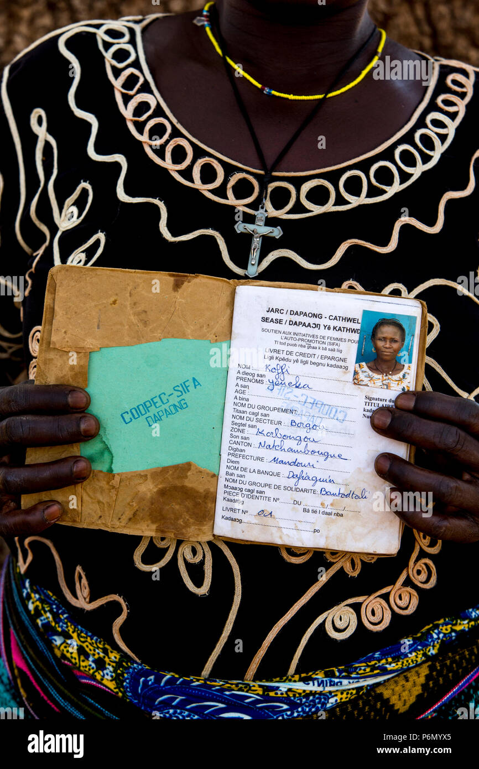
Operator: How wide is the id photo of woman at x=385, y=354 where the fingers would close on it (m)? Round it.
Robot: Around 0.04 meters
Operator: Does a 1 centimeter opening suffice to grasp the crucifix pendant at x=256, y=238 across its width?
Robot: No
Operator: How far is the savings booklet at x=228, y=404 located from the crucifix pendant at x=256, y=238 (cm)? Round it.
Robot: Around 10 centimeters
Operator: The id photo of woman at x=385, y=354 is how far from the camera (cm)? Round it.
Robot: Around 50 centimeters
